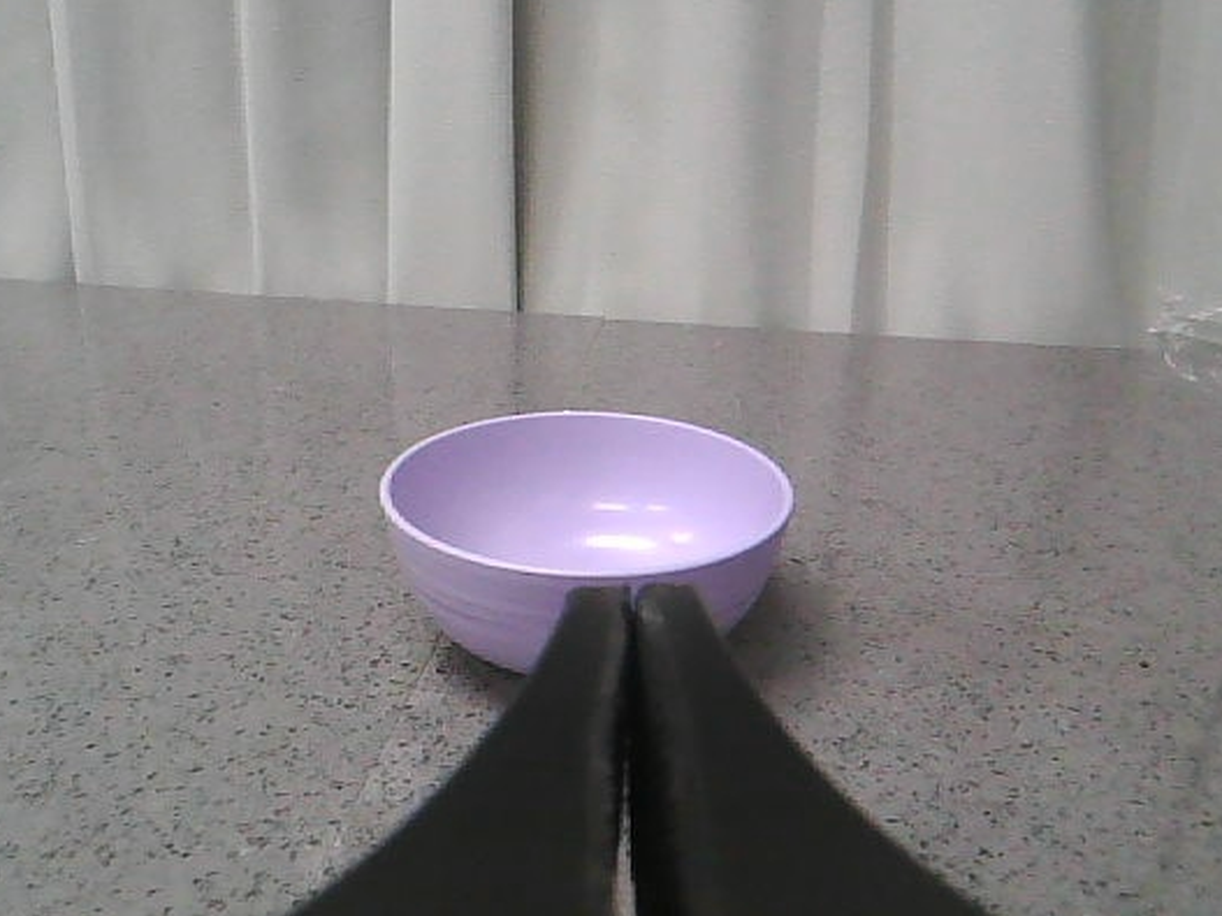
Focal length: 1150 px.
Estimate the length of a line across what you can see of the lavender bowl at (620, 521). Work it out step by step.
Real size ≈ 12.6 cm
Opposite edges: (402, 567), (788, 487)
Size in the image = √((788 - 402)² + (567 - 487)²) = 394 px
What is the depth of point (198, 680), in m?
0.358
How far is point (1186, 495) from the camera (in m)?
0.533
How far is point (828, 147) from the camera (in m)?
0.773
